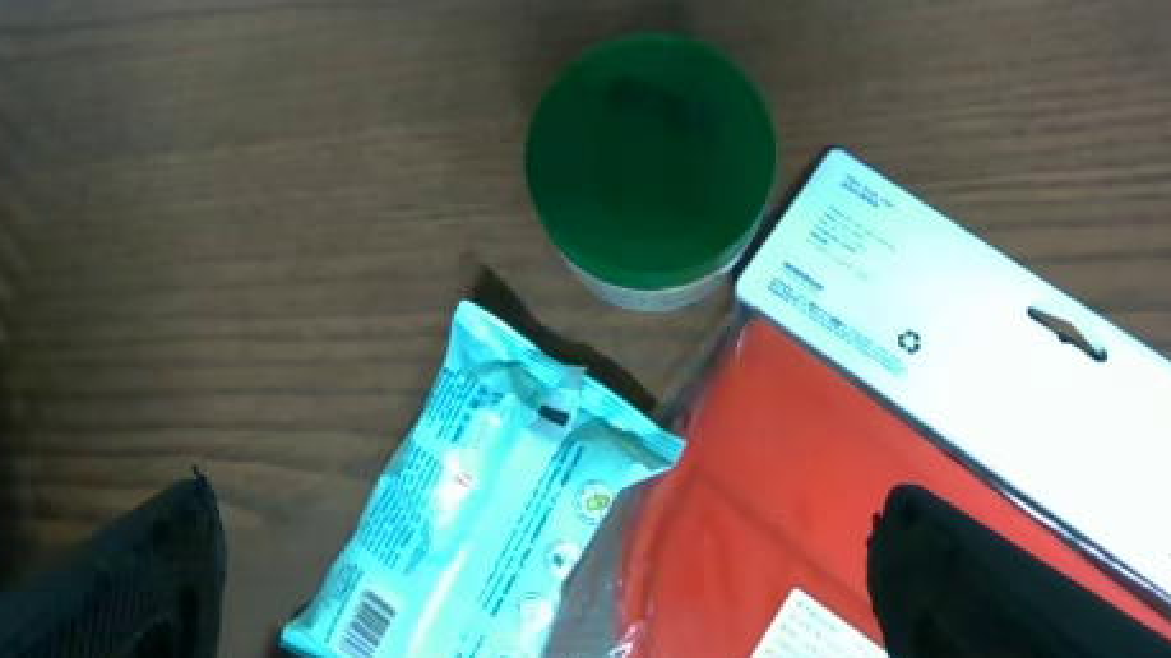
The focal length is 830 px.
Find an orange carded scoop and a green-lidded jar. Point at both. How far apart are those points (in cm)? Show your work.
Orange carded scoop: at (1003, 401), depth ≈ 25.9 cm
Green-lidded jar: at (649, 161), depth ≈ 21.3 cm
Gap in the image plane ≈ 13.7 cm
Depth gap = 25.9 - 21.3 = 4.6 cm
Straight-line distance = √(gap in the image plane² + depth gap²) = √(13.7² + 4.6²) = 14.5 cm
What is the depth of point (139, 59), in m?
0.33
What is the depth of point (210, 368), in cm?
30.1
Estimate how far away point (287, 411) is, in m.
0.29
